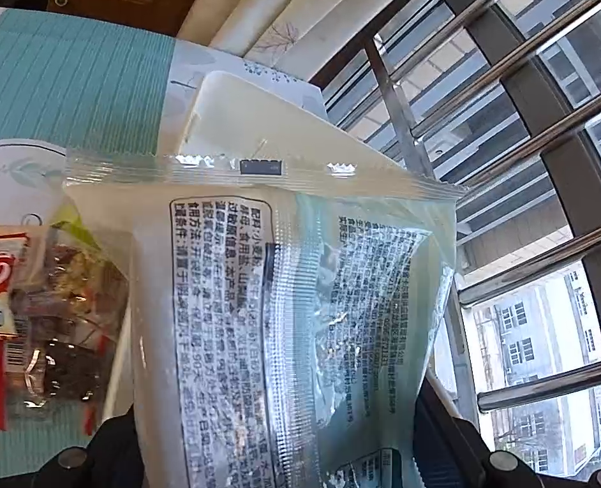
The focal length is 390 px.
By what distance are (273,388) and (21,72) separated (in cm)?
40.5

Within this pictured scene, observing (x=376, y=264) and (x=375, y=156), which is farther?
(x=375, y=156)

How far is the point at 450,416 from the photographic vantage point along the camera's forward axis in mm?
88

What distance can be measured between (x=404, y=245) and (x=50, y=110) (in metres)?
0.350

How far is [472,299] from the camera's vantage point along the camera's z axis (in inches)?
15.32

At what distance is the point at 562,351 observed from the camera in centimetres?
30.7

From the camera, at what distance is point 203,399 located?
0.232 feet

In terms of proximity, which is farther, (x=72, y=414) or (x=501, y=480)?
(x=72, y=414)

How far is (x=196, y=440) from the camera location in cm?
6.9

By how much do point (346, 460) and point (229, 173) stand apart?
0.245 feet

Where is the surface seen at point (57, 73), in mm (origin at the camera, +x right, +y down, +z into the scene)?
(-242, -180, 319)

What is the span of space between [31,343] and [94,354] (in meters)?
0.047

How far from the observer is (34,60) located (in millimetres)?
308

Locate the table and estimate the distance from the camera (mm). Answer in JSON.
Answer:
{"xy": [43, 84], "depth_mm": 305}

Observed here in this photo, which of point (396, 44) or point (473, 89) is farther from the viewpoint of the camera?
point (396, 44)

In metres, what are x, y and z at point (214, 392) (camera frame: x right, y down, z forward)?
(-0.017, 0.029, 0.072)

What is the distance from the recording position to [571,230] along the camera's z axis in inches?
12.63

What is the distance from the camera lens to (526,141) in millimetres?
358
